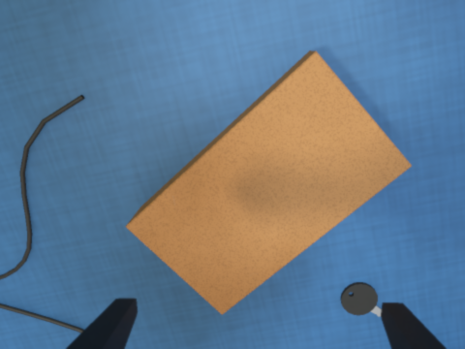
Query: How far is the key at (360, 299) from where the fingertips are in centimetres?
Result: 19.3 cm
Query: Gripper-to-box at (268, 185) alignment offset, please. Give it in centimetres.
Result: 0.5 cm right, then 0.2 cm up
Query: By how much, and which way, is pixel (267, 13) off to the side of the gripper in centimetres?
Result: 0.4 cm right
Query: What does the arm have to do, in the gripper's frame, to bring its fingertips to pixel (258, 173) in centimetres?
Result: 0.1 cm left, then 1.1 cm up, then 11.5 cm forward
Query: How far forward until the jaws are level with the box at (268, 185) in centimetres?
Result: 11.5 cm
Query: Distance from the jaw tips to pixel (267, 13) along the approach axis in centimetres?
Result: 15.1 cm
